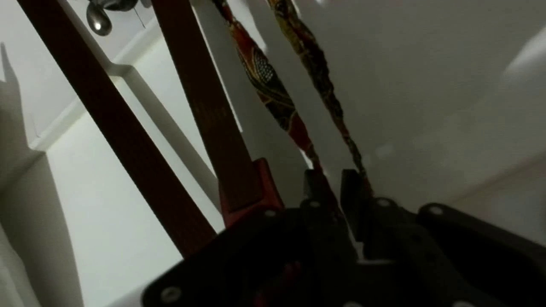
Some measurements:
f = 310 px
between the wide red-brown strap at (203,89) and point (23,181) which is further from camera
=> point (23,181)
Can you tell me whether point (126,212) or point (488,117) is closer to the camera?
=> point (488,117)
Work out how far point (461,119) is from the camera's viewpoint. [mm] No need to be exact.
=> approximately 177 mm
